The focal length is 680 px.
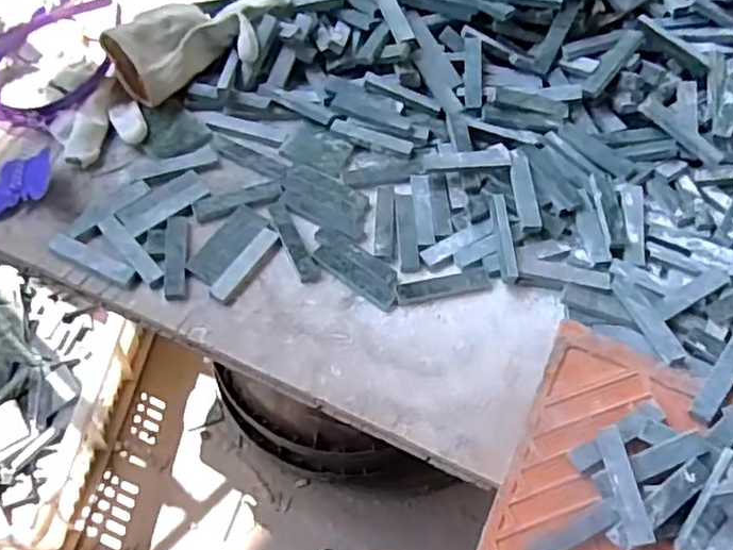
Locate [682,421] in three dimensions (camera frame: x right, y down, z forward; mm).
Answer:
(184, 86, 402)

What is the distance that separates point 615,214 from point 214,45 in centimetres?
32.3

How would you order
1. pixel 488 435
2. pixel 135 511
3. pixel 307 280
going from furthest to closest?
pixel 135 511 → pixel 307 280 → pixel 488 435

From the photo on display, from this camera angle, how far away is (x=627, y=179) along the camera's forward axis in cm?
49.1

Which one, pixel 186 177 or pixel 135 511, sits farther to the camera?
pixel 135 511

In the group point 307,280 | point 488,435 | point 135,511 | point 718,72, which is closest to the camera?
point 488,435

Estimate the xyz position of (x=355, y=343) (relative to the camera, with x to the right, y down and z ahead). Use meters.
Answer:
(-0.008, 0.043, 0.432)

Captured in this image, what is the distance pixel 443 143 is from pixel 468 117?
0.085 feet

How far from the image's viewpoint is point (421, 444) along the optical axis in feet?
1.313

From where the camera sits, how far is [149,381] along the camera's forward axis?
0.875 m

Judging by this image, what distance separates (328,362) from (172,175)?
174 millimetres

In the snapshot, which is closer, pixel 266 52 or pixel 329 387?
pixel 329 387

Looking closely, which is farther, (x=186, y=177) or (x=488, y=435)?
(x=186, y=177)

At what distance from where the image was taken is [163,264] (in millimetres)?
438

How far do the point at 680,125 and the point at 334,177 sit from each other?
24.9cm

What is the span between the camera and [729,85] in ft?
1.657

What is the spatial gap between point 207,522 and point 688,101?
673 mm

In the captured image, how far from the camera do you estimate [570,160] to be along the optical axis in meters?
0.500

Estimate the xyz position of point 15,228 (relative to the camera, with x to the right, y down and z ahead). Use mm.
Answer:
(-230, -30, 443)

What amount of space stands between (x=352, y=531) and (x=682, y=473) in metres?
0.528

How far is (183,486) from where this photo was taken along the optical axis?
827 mm

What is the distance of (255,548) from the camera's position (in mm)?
799

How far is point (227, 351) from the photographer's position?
422mm
